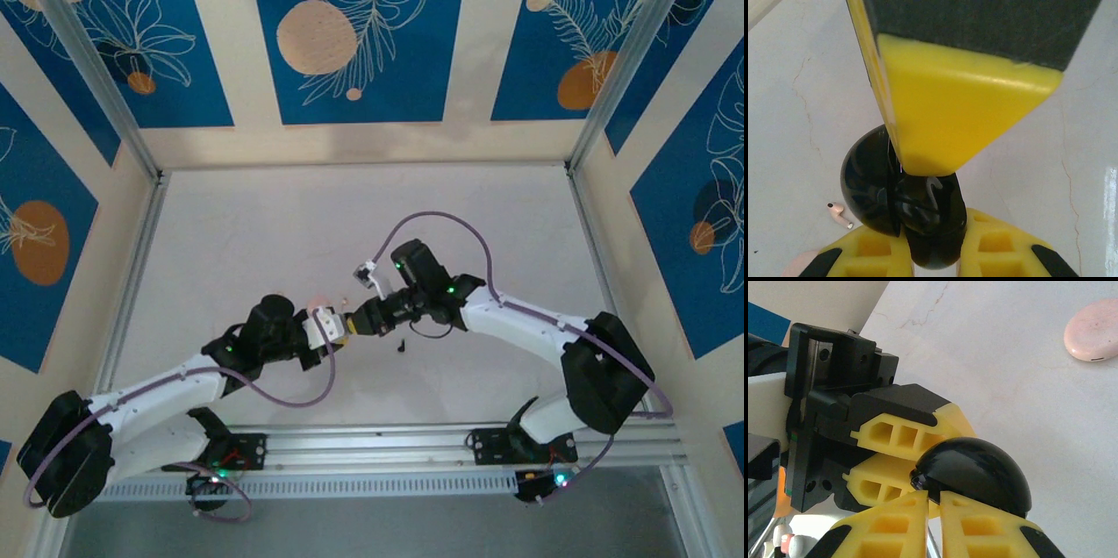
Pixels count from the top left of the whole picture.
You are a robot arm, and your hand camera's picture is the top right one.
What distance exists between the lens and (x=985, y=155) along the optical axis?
8.82 inches

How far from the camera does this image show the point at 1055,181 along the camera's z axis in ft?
0.650

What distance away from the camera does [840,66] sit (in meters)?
0.350

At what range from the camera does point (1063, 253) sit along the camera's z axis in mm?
170

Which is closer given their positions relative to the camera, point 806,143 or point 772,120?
point 806,143

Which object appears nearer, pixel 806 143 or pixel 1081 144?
pixel 1081 144

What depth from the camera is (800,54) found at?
0.392 meters

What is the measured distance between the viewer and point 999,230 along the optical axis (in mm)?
71

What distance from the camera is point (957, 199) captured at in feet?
0.256

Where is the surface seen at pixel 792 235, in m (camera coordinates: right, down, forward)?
(-0.140, 0.097, 0.224)

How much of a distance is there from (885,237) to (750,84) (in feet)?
1.443

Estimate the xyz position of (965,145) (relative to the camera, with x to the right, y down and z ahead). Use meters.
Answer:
(0.008, 0.002, 0.054)

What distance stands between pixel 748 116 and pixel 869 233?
1.222 ft

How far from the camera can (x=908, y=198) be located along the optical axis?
0.066 metres

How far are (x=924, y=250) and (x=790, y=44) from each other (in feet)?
1.578

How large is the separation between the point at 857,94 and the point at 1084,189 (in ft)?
0.915

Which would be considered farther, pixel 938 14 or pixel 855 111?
pixel 855 111
